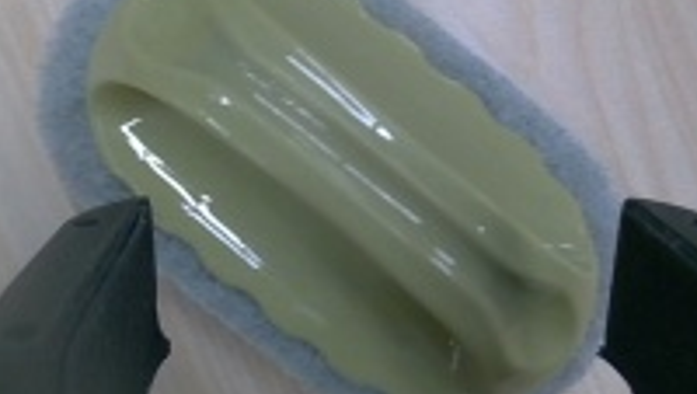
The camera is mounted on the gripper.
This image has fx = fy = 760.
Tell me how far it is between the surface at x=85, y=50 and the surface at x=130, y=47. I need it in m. 0.017 meters
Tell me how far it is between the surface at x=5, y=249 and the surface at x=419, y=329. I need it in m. 0.099 meters
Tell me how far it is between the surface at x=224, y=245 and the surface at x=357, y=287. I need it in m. 0.028 meters
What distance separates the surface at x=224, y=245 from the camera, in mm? 153 millimeters
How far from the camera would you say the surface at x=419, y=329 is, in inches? 6.0 inches
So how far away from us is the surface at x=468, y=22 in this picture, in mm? 189 millimeters
